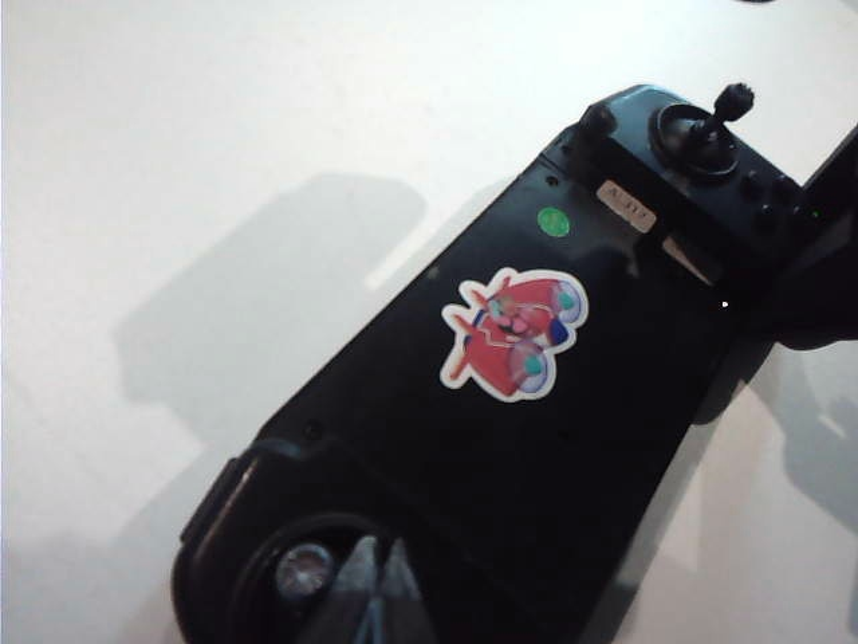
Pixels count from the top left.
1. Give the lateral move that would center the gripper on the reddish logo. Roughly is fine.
My estimate is 31 mm to the right.
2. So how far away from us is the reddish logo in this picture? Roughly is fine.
Somewhere near 161 mm.
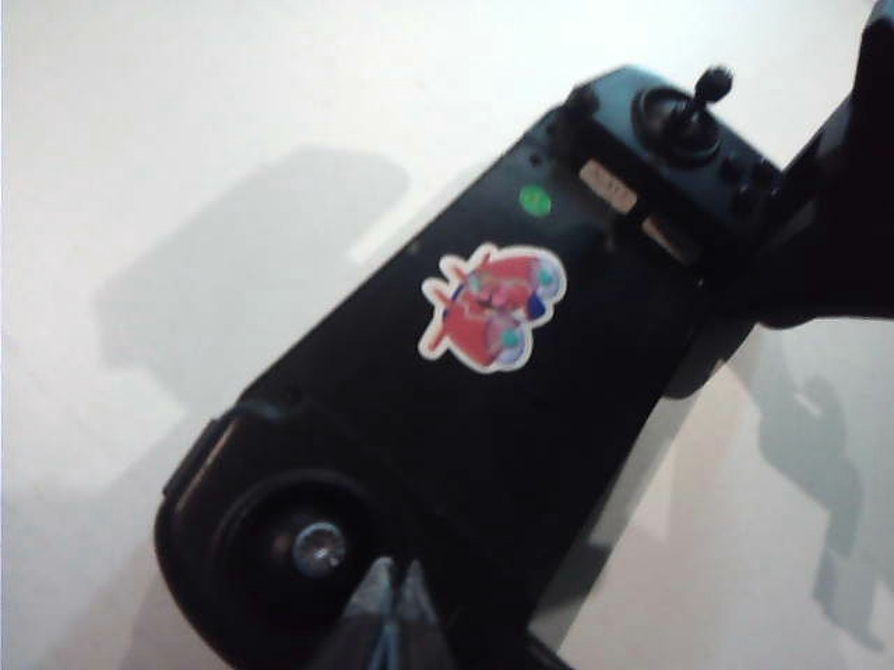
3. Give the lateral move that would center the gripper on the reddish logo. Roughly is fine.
My estimate is 19 mm to the right.
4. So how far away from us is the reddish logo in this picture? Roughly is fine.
Somewhere near 172 mm.
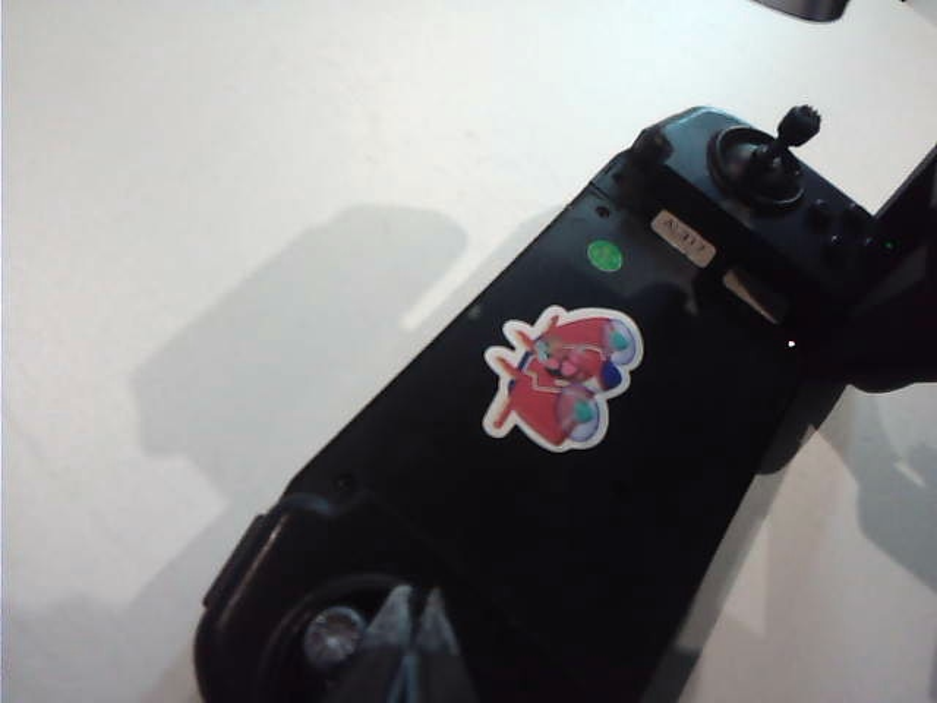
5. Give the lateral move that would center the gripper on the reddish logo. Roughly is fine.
My estimate is 31 mm to the right.
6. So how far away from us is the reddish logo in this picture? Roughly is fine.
Somewhere near 163 mm.
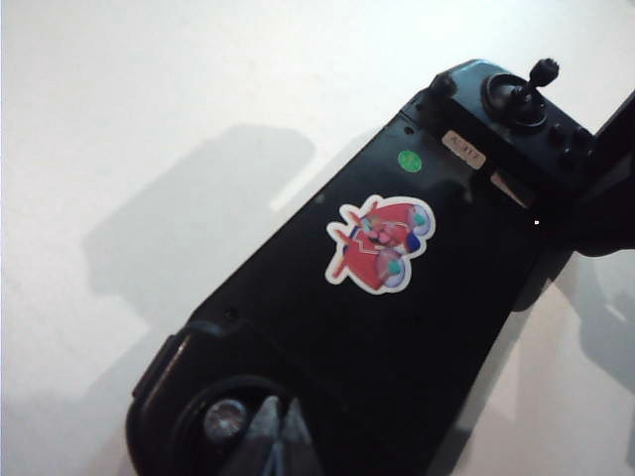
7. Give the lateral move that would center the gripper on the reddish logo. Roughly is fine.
My estimate is 29 mm to the right.
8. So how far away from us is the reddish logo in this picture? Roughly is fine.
Somewhere near 160 mm.
